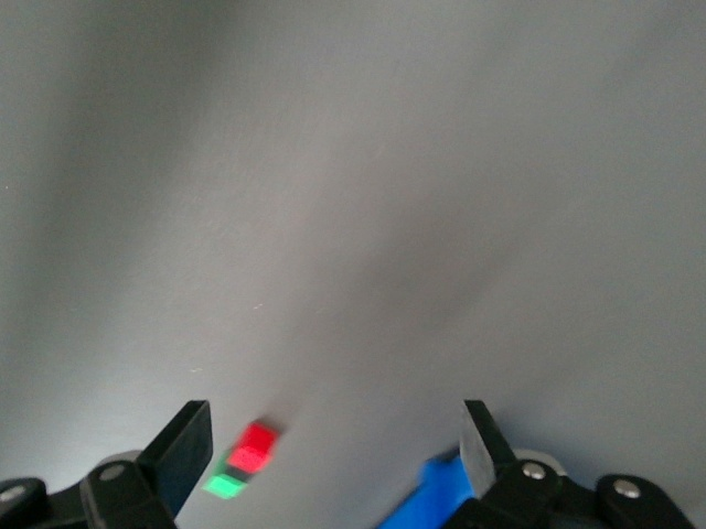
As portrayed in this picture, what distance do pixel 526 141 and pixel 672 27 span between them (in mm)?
112

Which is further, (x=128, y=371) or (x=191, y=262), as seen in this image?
(x=128, y=371)

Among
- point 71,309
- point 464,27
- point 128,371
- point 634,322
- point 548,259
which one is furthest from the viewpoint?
point 128,371

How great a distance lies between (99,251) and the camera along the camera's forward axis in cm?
40.6

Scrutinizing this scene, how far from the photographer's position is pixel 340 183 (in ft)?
1.167

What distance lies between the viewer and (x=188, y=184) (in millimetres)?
366

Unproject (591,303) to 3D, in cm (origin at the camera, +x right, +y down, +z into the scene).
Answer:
(21.8, 3.5, 39.2)

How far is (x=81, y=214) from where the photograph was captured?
388mm

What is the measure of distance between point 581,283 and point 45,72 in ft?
1.571

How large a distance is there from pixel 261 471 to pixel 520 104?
0.511 metres

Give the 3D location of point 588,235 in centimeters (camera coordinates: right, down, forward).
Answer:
(19.8, -2.6, 36.1)

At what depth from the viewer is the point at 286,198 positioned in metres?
0.366

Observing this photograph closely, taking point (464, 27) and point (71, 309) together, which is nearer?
point (464, 27)

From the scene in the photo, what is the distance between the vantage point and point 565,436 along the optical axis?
475 mm

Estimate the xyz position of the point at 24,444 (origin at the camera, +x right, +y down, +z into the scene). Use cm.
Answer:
(-43.7, 23.6, 55.8)

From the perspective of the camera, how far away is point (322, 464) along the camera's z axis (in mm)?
531

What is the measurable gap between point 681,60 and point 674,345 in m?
0.260

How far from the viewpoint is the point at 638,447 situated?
0.475 metres

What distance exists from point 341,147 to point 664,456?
49.6 centimetres

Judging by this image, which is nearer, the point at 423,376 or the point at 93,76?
the point at 93,76

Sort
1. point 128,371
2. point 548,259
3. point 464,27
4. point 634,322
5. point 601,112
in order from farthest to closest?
1. point 128,371
2. point 634,322
3. point 548,259
4. point 601,112
5. point 464,27

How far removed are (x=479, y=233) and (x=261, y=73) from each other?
0.714ft

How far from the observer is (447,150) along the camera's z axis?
336mm
